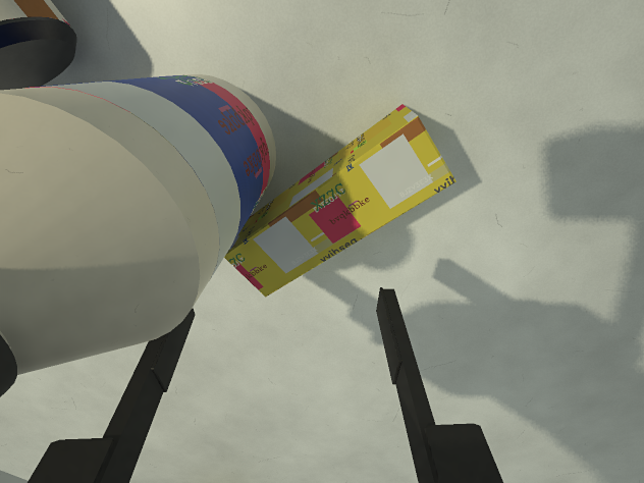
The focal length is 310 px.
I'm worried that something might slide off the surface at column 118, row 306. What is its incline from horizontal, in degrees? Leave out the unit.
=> 53
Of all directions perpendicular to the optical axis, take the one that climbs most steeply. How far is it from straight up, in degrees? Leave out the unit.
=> 60
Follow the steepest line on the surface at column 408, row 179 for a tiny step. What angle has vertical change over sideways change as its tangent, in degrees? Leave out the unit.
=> 0
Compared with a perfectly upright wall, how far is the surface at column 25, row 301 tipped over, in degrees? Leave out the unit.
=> 37
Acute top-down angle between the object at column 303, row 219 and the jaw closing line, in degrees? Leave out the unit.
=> 38
